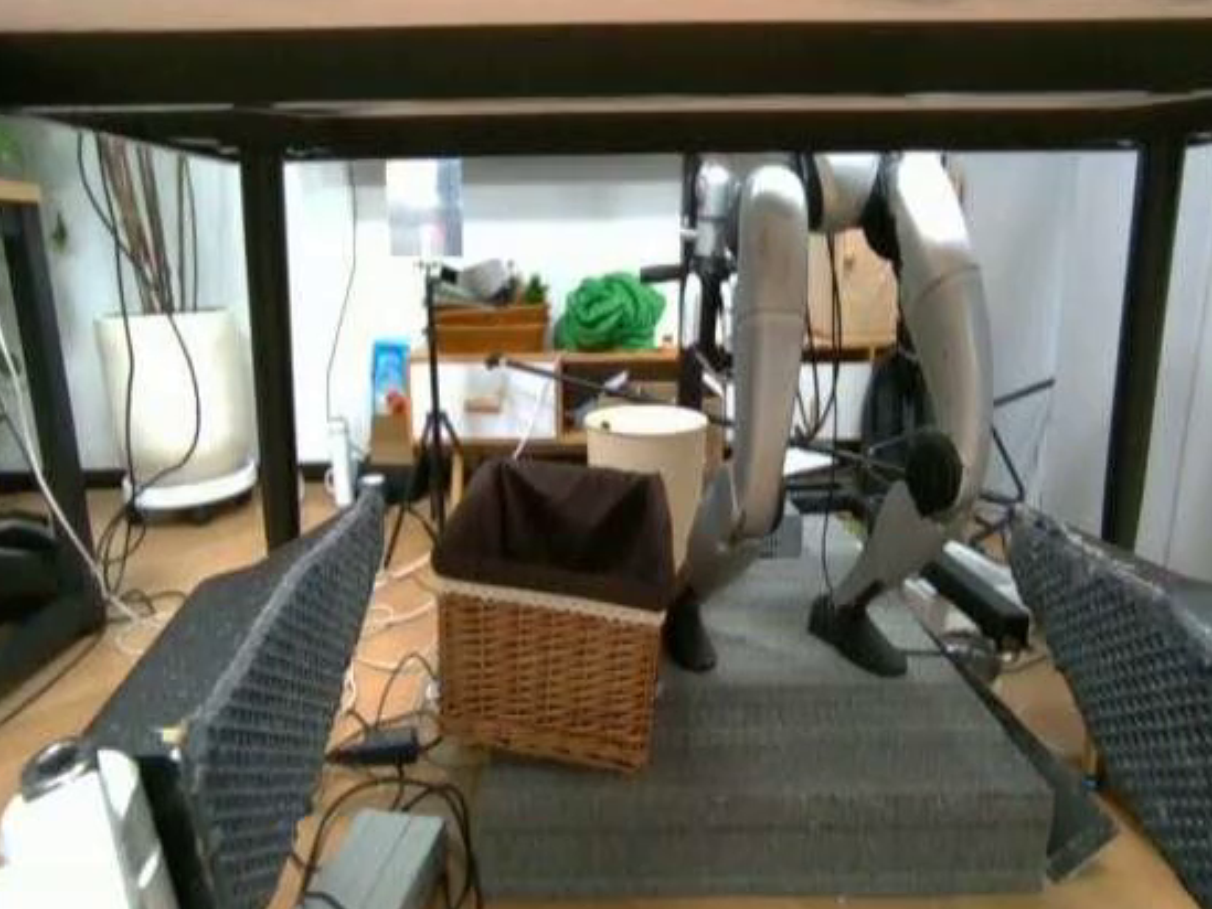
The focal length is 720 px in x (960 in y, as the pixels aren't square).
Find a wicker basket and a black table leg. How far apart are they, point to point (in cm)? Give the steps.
Wicker basket: pixel (546, 674), depth ≈ 95.8 cm
Black table leg: pixel (261, 170), depth ≈ 83.3 cm
Offset in the image plane ≈ 56.6 cm
Depth offset = 95.8 − 83.3 = 12.5 cm
Total distance = √(offset in the image plane² + depth offset²) = √(56.6² + 12.5²) = 58.0 cm
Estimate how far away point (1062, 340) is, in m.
1.582
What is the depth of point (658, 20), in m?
0.530
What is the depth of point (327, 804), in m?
1.122
